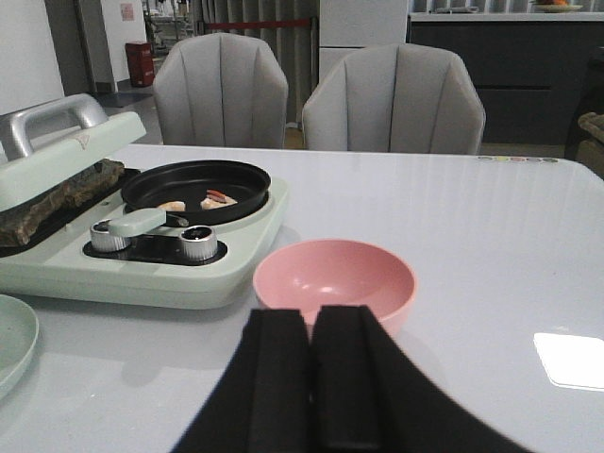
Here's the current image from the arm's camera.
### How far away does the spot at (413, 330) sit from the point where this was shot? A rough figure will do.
~41 centimeters.

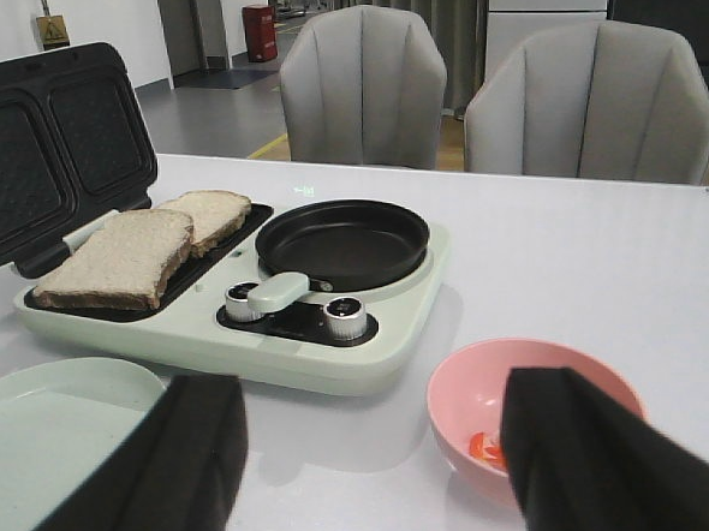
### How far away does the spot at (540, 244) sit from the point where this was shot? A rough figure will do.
~69 centimeters.

